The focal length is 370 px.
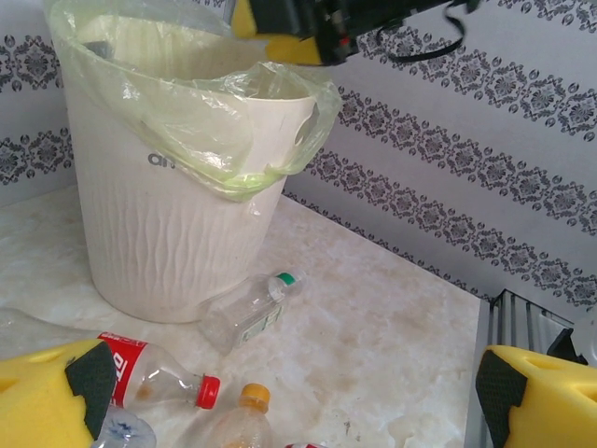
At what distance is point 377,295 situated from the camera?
1.991ft

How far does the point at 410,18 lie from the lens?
0.623m

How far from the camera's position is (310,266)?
0.624 meters

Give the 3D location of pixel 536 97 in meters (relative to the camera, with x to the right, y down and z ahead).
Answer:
(0.392, -0.207, 0.581)

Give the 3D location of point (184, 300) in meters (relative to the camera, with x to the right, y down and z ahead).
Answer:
(-0.127, 0.086, 0.432)

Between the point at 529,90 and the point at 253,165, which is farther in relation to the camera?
the point at 529,90

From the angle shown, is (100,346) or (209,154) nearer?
(100,346)

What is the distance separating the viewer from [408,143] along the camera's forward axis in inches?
27.80

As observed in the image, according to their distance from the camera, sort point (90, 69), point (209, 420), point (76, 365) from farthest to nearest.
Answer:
point (209, 420), point (90, 69), point (76, 365)

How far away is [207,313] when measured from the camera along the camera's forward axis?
1.446 ft

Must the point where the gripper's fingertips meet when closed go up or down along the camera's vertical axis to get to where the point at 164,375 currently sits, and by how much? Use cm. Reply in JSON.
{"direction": "down", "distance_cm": 11.7}

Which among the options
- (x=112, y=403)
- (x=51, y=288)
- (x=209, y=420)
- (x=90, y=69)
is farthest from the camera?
(x=51, y=288)

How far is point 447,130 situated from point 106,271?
0.597 metres

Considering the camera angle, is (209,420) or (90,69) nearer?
(90,69)

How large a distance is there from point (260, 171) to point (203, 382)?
21.5 centimetres

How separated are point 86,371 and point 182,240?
0.296 m

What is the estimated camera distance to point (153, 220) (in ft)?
1.160

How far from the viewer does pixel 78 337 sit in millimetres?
402

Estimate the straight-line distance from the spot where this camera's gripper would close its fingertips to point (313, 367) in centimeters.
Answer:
39.5

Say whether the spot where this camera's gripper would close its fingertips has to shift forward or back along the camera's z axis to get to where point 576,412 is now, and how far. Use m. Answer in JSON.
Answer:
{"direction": "back", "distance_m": 0.031}

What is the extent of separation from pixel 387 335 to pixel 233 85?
1.369 feet

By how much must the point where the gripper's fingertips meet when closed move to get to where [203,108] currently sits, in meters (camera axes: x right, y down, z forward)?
(-0.068, -0.125, 0.187)

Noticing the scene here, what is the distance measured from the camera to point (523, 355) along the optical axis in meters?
0.083

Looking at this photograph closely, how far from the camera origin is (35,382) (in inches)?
2.71

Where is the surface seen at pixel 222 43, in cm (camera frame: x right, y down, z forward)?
(-9.3, -24.6, 48.8)

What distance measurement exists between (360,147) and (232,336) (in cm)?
48.9

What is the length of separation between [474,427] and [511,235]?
14.64 inches
